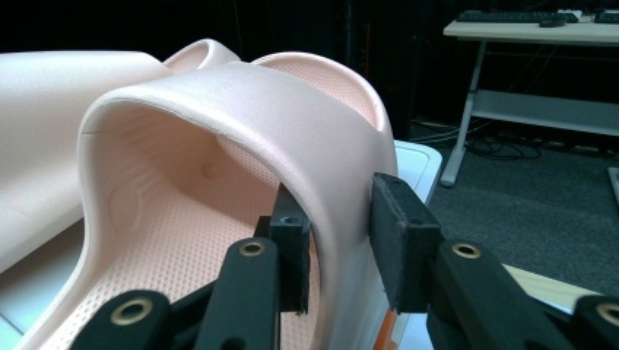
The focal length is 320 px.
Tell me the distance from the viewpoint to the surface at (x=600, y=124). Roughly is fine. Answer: ~1.5 m.
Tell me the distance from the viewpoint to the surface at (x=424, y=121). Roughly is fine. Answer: ~2.1 m.
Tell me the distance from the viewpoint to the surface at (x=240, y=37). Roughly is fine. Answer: ~1.3 m.
